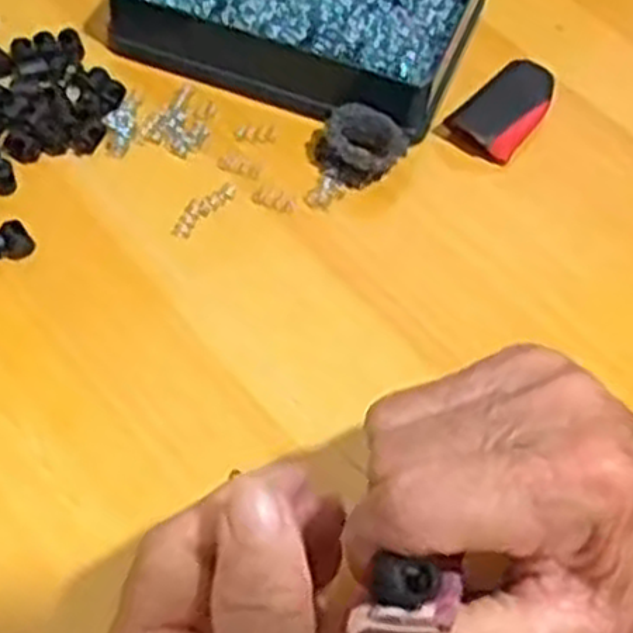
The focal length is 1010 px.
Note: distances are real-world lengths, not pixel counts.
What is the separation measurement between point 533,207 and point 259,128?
11.9 centimetres

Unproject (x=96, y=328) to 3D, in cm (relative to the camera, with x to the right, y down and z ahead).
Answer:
(-8.1, 0.5, 36.9)

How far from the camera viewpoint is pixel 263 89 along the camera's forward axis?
0.436 m

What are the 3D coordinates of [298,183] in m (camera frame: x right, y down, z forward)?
(-0.007, -0.054, 0.415)

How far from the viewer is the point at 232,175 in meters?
0.416

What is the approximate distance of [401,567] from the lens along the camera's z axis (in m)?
0.247

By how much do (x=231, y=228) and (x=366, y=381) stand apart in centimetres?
8.6

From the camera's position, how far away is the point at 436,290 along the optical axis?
0.393 metres

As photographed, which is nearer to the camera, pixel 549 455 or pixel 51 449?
pixel 549 455

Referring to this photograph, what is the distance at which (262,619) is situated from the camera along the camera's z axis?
22.2cm

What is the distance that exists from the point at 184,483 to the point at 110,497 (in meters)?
0.025

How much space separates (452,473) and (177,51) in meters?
0.264

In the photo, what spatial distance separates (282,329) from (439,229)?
0.084m

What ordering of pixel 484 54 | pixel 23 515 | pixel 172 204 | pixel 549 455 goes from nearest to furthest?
pixel 549 455, pixel 23 515, pixel 172 204, pixel 484 54

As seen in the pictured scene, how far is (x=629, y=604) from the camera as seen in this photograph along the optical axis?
0.250 m

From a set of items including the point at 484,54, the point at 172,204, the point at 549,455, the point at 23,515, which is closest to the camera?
the point at 549,455

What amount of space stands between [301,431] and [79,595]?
0.092 metres

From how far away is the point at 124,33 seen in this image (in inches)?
17.37

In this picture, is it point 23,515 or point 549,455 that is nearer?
point 549,455

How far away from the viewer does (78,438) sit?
0.340 m

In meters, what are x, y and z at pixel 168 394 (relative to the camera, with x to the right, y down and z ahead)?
(-0.052, 0.028, 0.354)

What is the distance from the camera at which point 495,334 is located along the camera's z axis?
0.385 m
